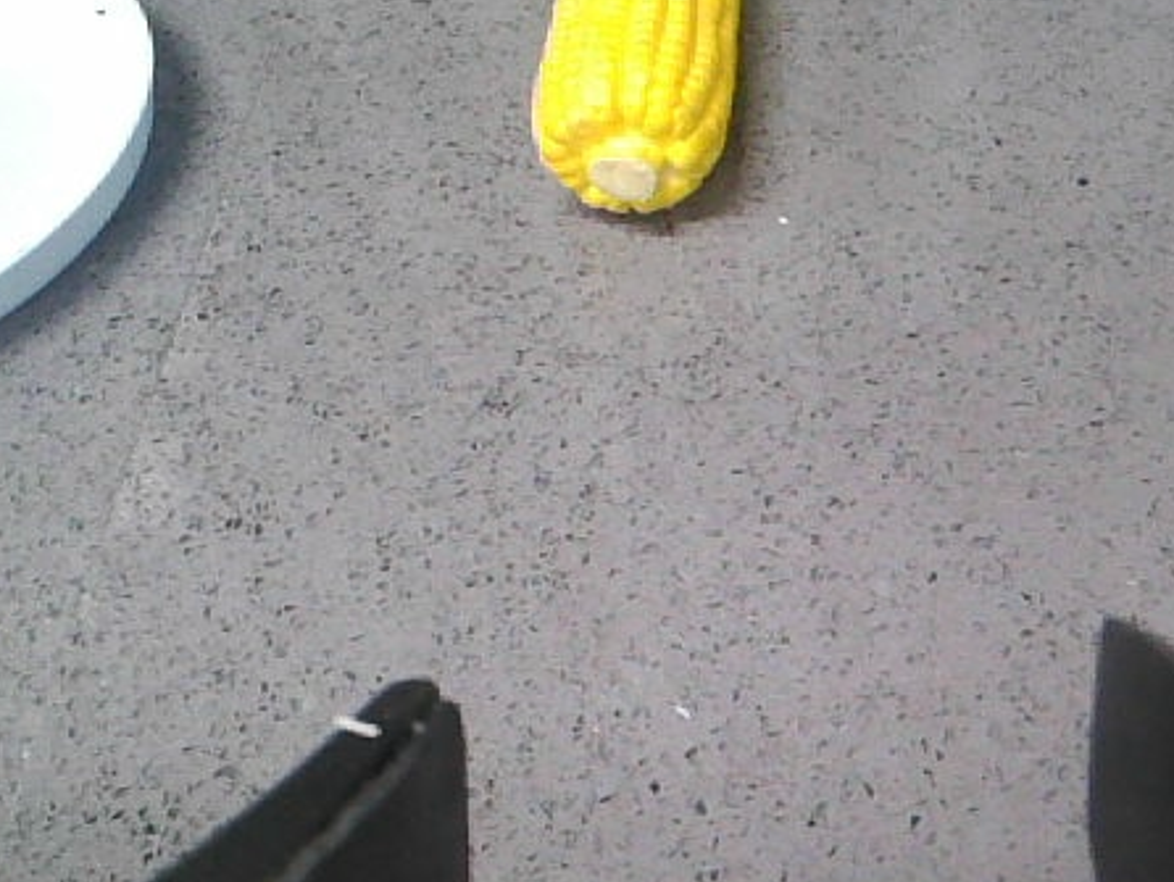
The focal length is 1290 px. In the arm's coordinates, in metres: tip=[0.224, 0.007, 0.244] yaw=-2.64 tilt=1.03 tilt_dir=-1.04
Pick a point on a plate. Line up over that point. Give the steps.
Plate: at (6, 111)
Going straight down, the gripper lands: below the image
Gap right in the image ~ -0.228 m
Gap up in the image ~ 0.256 m
Image right, in the arm's axes = (cos(yaw), sin(yaw)) = (cos(-2.64), sin(-2.64)) = (-0.877, -0.481)
Image up, in the arm's axes = (-sin(yaw), cos(yaw)) = (0.481, -0.877)
Move = gap right * image right + gap up * image up = -0.228 * (-0.877, -0.481) + 0.256 * (0.481, -0.877) = (0.323, -0.115) m
Target = tip + move = (0.224, 0.007) + (0.323, -0.115) = (0.547, -0.108) m
Distance to move = sqrt(0.323**2 + (-0.115)**2) = 0.343 m
Lined up to begin with (within 0.02 m)? 0.343 >= 0.02, so no
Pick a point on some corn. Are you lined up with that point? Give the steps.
Corn: at (640, 3)
Going straight down, the gripper lands: below the image
Gap right in the image ~ -0.038 m
Gap up in the image ~ 0.244 m
Image right, in the arm's axes = (cos(yaw), sin(yaw)) = (cos(-2.64), sin(-2.64)) = (-0.877, -0.481)
Image up, in the arm's axes = (-sin(yaw), cos(yaw)) = (0.481, -0.877)
Move = gap right * image right + gap up * image up = -0.038 * (-0.877, -0.481) + 0.244 * (0.481, -0.877) = (0.151, -0.196) m
Target = tip + move = (0.224, 0.007) + (0.151, -0.196) = (0.375, -0.189) m
Distance to move = sqrt(0.151**2 + (-0.196)**2) = 0.247 m
Lined up (within 0.02 m)? 0.247 >= 0.02, so no
